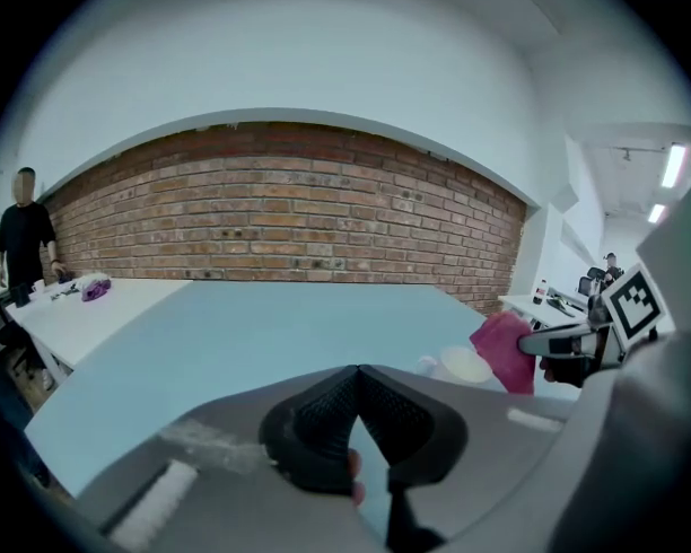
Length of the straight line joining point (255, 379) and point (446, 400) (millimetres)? around 295 millimetres
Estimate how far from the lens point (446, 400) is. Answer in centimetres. around 5.7 centimetres
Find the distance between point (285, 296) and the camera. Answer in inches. around 23.0 inches
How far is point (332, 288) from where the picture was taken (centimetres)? around 70.2 centimetres
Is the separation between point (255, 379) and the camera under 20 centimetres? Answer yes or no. no
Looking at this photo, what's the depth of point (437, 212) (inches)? around 29.7 inches
